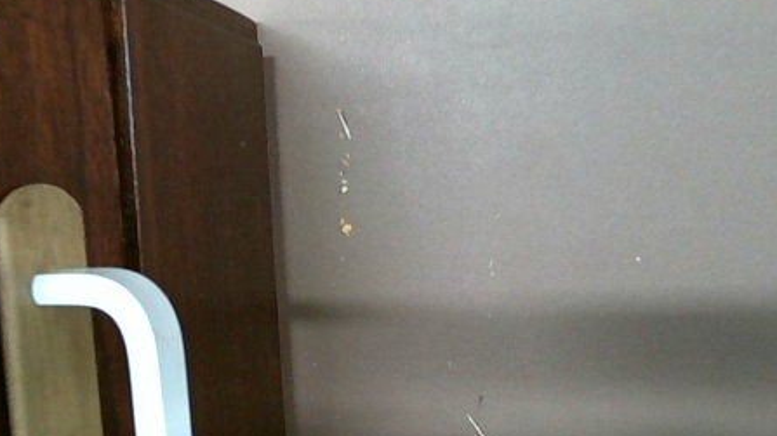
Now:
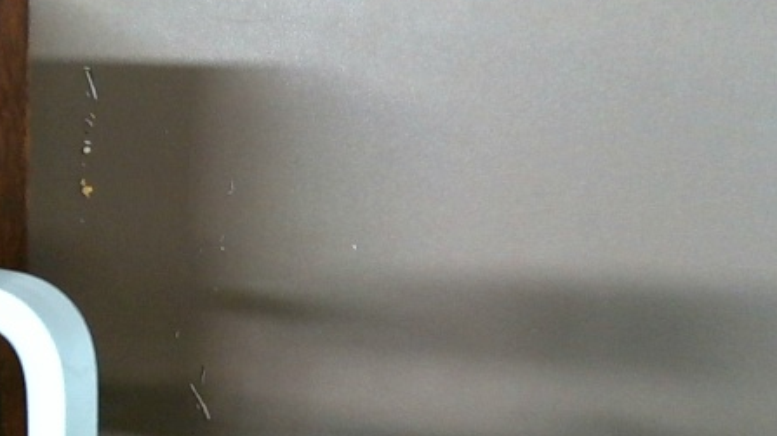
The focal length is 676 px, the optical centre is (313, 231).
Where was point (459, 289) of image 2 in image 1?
[766, 293]
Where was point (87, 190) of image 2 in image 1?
[347, 228]
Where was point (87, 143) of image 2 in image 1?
[344, 182]
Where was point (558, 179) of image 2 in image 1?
out of view
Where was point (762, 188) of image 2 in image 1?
out of view
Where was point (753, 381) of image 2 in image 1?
out of view
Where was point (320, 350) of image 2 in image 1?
[609, 369]
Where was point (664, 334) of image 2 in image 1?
out of view
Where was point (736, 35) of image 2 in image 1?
out of view
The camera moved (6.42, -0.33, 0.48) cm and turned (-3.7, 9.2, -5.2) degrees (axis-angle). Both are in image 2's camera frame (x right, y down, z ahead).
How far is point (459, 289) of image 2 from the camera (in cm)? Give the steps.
Same point in image 1: (766, 293)
Lens distortion: small
With the camera's turn undone = (766, 293) rotated by (3.7, -9.2, 5.2) degrees = (616, 278)
Parallax in x = 616 − 459 = 157 px
Pixels from centre = 616 − 313 = 303 px
Depth = (focal length × move right − pixels from centre × move ahead) / parallax = (676 × 6.42 − 303 × 0.48) / 157 = (4339.92 − 145.44) / 157 = 4194.48 / 157 = 26.7 cm
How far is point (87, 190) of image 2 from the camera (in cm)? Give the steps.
Same point in image 1: (347, 228)
Lens distortion: small
With the camera's turn undone = (347, 228) rotated by (3.7, -9.2, 5.2) degrees = (240, 182)
Parallax in x = 240 − 87 = 153 px
Pixels from centre = 240 − 313 = -73 px
Depth = (focal length × move right − pixels from centre × move ahead) / parallax = (676 × 6.42 − (-73) × 0.48) / 153 = (4339.92 − (-35.04)) / 153 = 4374.96 / 153 = 28.6 cm
